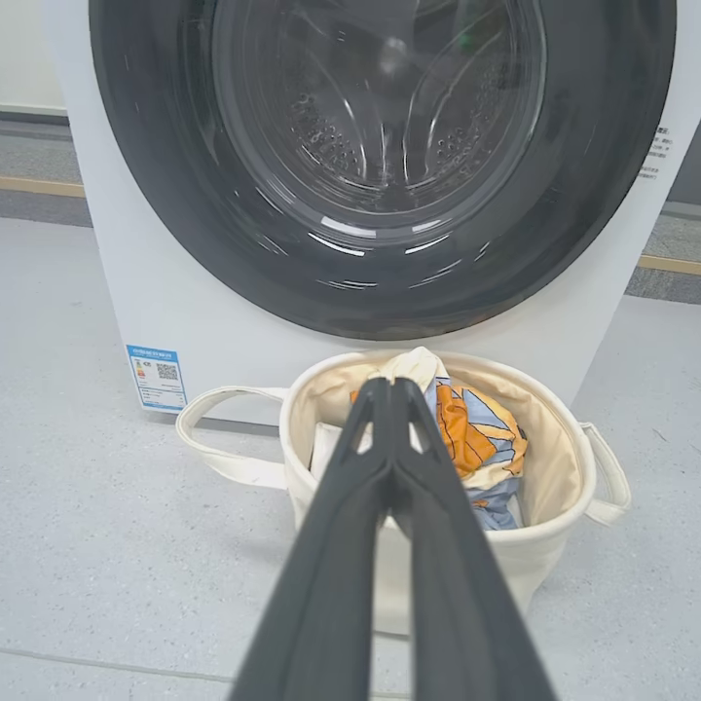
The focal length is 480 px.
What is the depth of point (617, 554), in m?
0.691
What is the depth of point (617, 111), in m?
0.429
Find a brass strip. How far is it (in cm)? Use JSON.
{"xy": [660, 264], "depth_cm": 131.3}
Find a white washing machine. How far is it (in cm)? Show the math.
Pixel: (379, 166)
Opposite edges: (89, 205), (661, 205)
Apparent span = 661 - 89 = 572 px
Real span ~ 64.3 cm
Depth = focal length * real span / apparent span = 480 * 64.3 / 572 = 54.0 cm
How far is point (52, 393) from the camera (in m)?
0.786
